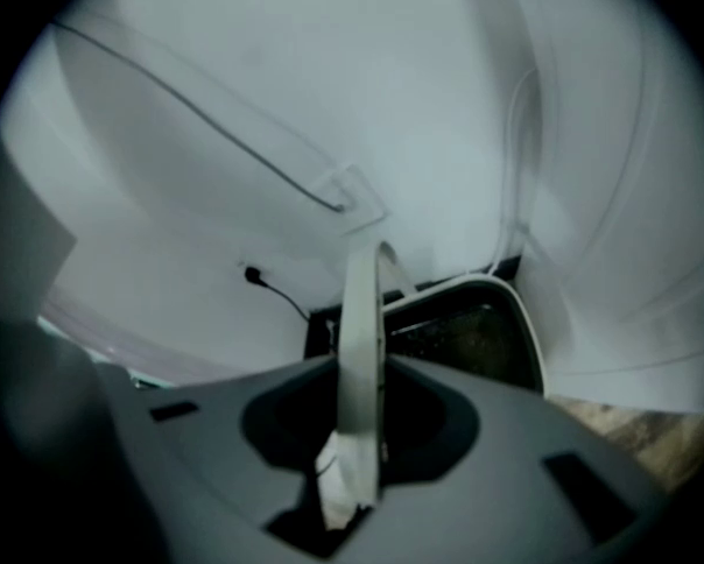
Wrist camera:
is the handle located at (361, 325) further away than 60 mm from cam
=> Yes
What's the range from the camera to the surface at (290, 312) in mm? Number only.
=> 505
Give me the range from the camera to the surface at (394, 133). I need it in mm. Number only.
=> 140
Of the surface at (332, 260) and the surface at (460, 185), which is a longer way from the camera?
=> surface at (332, 260)
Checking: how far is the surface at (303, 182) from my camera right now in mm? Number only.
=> 196
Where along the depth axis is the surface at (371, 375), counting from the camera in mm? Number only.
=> 86
